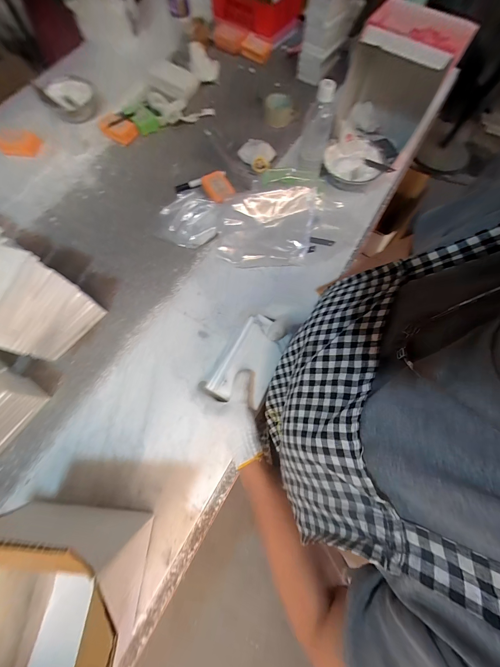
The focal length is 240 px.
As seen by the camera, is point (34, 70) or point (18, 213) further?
point (34, 70)

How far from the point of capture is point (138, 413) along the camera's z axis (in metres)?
0.488

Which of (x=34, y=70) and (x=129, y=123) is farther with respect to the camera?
(x=34, y=70)

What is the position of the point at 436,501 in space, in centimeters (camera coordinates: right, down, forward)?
(10.7, 9.6, 13.8)

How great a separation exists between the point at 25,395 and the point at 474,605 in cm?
62.3

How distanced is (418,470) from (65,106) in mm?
1157

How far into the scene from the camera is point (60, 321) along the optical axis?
48.7cm

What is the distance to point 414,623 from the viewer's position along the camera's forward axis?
0.143 meters

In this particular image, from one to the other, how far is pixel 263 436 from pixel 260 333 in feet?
0.629

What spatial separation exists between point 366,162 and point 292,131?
28.8 centimetres

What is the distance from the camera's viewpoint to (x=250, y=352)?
419mm

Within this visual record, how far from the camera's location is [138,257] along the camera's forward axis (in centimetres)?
61.4

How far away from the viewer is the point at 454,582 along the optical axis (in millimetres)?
129

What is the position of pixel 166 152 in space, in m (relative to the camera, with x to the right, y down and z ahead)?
(-0.251, -0.545, 0.723)

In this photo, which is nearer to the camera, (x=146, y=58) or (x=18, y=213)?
(x=18, y=213)

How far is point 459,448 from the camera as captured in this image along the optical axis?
0.141 meters

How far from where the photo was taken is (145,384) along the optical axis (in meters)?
0.507

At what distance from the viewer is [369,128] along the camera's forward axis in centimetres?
68.4

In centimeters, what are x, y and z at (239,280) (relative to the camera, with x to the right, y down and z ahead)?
(-2.4, -12.6, 57.5)

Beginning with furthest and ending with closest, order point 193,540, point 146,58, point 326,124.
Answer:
point 146,58
point 326,124
point 193,540

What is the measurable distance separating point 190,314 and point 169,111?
677mm

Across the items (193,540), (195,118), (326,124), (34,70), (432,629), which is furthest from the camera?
(34,70)

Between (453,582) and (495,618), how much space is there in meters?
0.016
